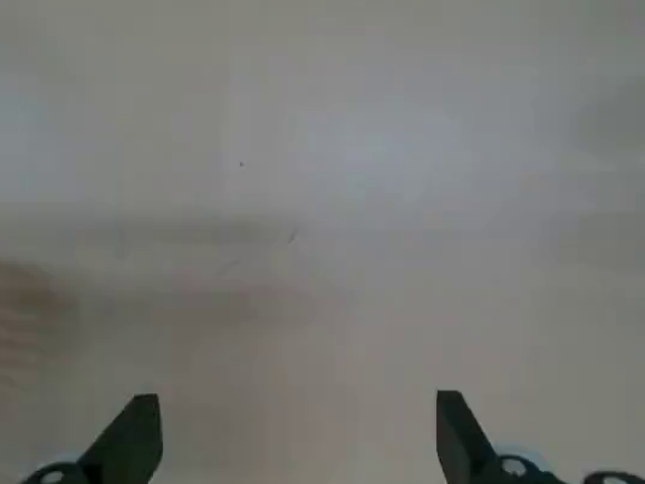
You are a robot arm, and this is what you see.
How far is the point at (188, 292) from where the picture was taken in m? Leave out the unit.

0.555

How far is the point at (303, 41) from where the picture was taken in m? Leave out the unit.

0.518

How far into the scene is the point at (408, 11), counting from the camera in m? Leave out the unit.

0.516

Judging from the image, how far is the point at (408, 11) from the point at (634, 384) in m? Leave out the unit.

0.533

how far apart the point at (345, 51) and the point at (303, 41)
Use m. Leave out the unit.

0.049

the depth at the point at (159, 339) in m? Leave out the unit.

0.562

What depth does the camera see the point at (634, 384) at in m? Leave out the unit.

0.581

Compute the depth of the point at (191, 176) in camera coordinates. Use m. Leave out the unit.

0.536

